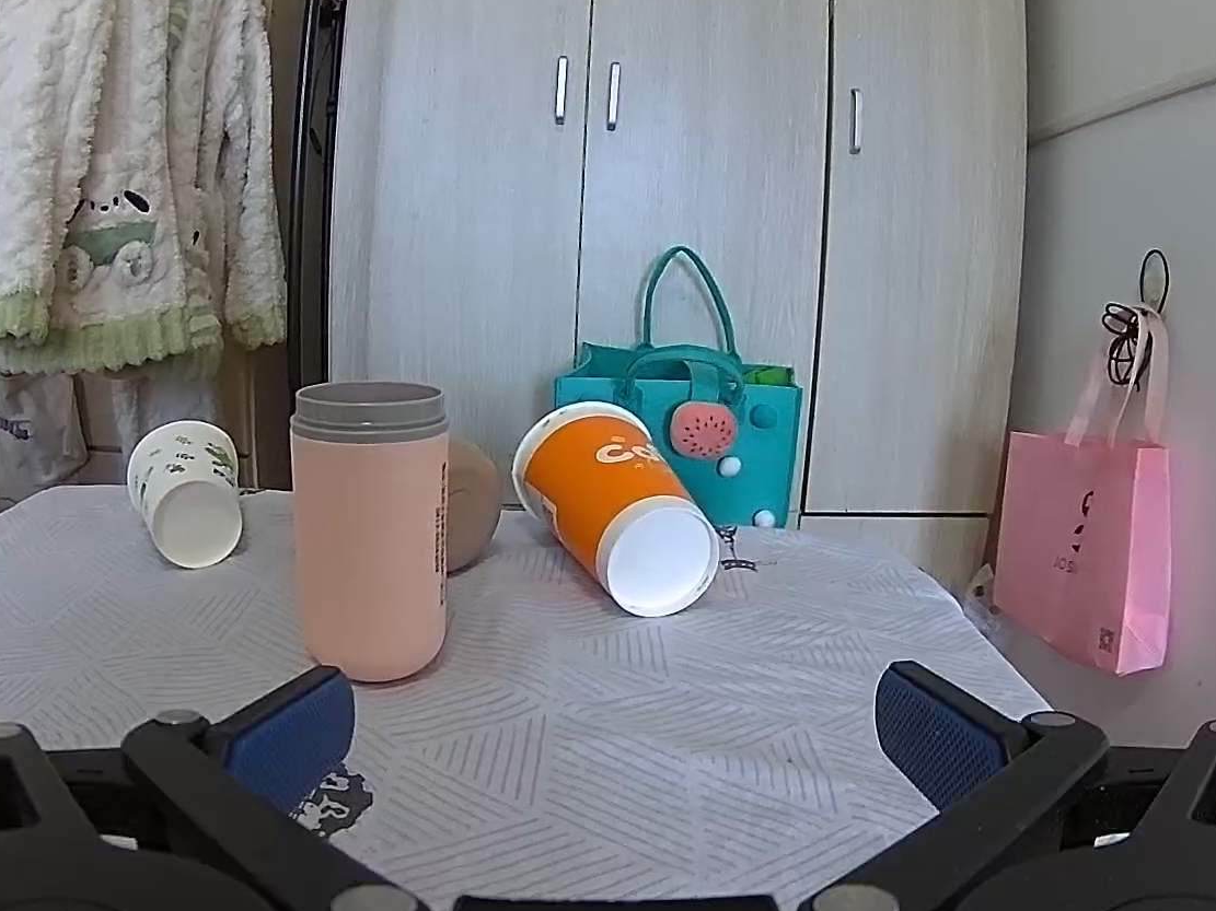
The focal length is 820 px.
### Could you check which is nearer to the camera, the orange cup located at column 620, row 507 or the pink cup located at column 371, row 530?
the pink cup

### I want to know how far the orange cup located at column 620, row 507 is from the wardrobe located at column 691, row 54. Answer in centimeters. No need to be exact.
~90 centimeters

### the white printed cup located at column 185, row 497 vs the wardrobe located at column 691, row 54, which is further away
the wardrobe

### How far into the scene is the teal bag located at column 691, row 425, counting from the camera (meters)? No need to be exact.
~0.94 meters

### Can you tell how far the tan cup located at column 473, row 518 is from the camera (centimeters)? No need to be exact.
~42 centimeters

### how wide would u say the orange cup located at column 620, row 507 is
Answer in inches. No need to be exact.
~3 inches

